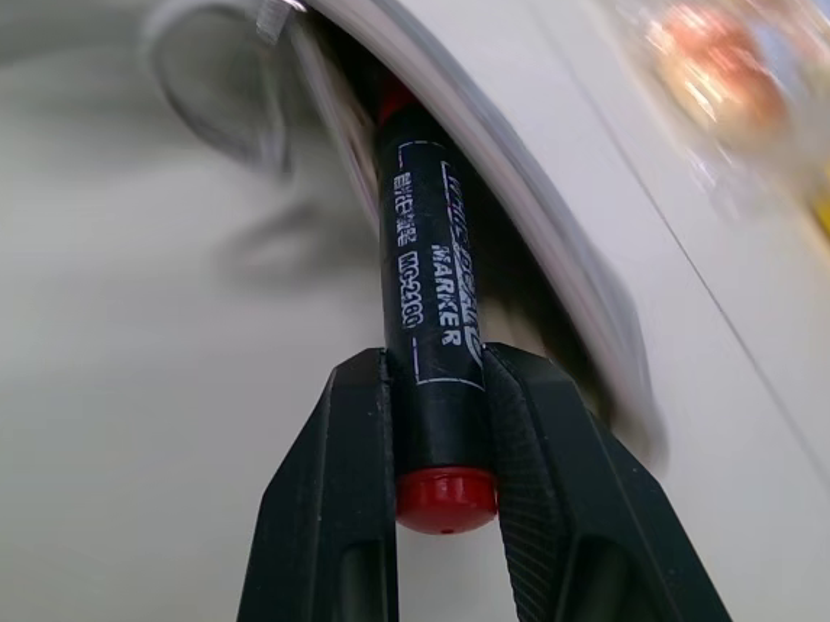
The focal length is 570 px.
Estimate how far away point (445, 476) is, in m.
0.081
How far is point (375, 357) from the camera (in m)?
0.095
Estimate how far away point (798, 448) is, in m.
0.266
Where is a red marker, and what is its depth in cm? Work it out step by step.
Pixel: (432, 300)
Edge pixels: (383, 319), (477, 313)
Apparent span = √((477 - 383)² + (319 - 313)²) = 94 px
Real span ≈ 1.7 cm
Distance from the camera = focal length · real span / apparent span = 570 · 1.7 / 94 = 10.3 cm
